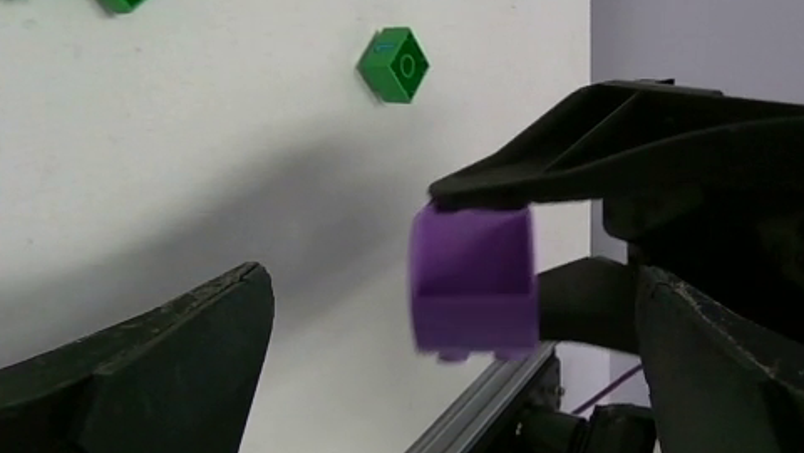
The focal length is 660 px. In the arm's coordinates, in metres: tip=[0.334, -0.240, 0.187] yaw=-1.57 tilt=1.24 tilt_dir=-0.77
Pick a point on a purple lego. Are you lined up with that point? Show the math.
Purple lego: at (474, 301)
Where the gripper would land if lowered vertically: (20, 223)
Error right in the picture ≈ 0.022 m
Error up in the picture ≈ -0.011 m
Picture right, in the arm's axes = (cos(yaw), sin(yaw)) = (cos(-1.57), sin(-1.57)) = (0.001, -1.000)
Picture up, in the arm's axes = (-sin(yaw), cos(yaw)) = (1.000, 0.001)
Move = error right · picture right + error up · picture up = 0.022 · (0.001, -1.000) + (-0.011) · (1.000, 0.001) = (-0.011, -0.022) m
New position = tip + move = (0.334, -0.240) + (-0.011, -0.022) = (0.323, -0.262) m
Distance to move = √((-0.011)² + (-0.022)²) = 0.025 m
Lined up (within 0.02 m)? 0.025 ≥ 0.02, so no
